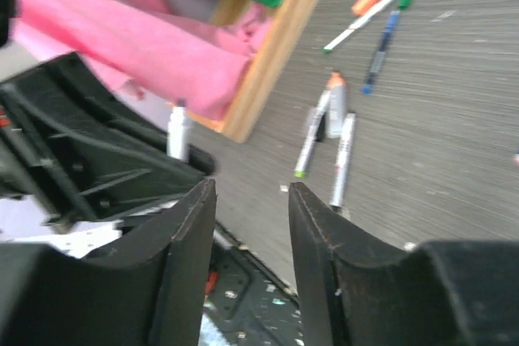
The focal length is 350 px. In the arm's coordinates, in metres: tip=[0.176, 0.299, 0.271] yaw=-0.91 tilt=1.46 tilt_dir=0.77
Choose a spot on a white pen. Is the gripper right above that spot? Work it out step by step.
White pen: at (357, 24)
Where the gripper would land: (453, 276)
Offset right in the picture: about -0.030 m
Offset up in the picture: about 0.341 m
Picture right, in the arm's axes = (cos(yaw), sin(yaw)) = (cos(-0.91), sin(-0.91)) = (0.614, -0.790)
Picture up, in the arm's axes = (-sin(yaw), cos(yaw)) = (0.790, 0.614)
Move = offset right * picture right + offset up * picture up = -0.030 * (0.614, -0.790) + 0.341 * (0.790, 0.614) = (0.251, 0.233) m
Goal = tip + move = (0.176, 0.299) + (0.251, 0.233) = (0.427, 0.532) m
Length of the move = sqrt(0.251^2 + 0.233^2) = 0.342 m
Lined up (within 0.02 m)? 0.342 >= 0.02, so no
